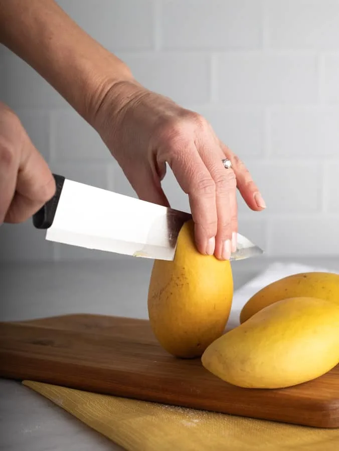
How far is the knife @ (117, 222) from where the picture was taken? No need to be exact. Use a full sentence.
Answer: Looking through the camera, the knife @ (117, 222) is about 85 cm away.
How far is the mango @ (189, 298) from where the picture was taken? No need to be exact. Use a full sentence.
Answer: Looking through the camera, the mango @ (189, 298) is about 87 cm away.
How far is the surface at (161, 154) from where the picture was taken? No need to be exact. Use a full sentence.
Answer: Looking through the camera, the surface at (161, 154) is about 95 cm away.
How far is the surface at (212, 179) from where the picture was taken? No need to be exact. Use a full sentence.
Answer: Looking through the camera, the surface at (212, 179) is about 92 cm away.
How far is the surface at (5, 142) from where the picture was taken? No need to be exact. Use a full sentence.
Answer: Looking through the camera, the surface at (5, 142) is about 69 cm away.
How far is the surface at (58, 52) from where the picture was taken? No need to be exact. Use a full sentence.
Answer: Looking through the camera, the surface at (58, 52) is about 102 cm away.
